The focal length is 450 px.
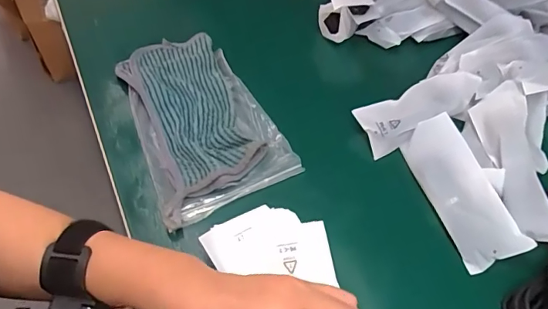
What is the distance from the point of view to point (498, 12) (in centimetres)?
54.8

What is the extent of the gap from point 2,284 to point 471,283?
0.392 m

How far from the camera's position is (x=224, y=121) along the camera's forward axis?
49.1cm

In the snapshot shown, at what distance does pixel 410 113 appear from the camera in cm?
47.8

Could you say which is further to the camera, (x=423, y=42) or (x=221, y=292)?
(x=423, y=42)

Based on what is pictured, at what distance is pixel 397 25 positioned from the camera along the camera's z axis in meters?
0.570

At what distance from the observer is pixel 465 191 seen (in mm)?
429

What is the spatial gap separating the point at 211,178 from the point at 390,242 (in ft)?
0.608

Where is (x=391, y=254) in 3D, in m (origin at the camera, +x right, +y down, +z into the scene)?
(0.112, 0.095, 0.426)

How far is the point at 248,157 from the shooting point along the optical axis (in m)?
0.466

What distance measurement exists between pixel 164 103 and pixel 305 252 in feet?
0.777

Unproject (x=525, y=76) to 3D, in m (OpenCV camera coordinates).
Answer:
(0.269, -0.084, 0.481)

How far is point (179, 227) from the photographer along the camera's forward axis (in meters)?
0.422

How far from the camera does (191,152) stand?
1.521 feet

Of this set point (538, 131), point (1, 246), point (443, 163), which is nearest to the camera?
point (1, 246)

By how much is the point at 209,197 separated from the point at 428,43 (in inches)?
13.95

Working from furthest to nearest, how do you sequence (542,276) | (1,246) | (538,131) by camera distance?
(538,131), (542,276), (1,246)

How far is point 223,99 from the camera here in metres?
0.520

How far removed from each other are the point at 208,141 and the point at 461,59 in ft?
0.989

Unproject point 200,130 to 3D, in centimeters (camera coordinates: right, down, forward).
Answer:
(-8.0, -2.5, 48.5)

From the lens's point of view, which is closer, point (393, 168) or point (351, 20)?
point (393, 168)

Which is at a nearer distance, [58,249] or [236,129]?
[58,249]

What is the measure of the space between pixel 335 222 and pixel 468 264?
127 mm
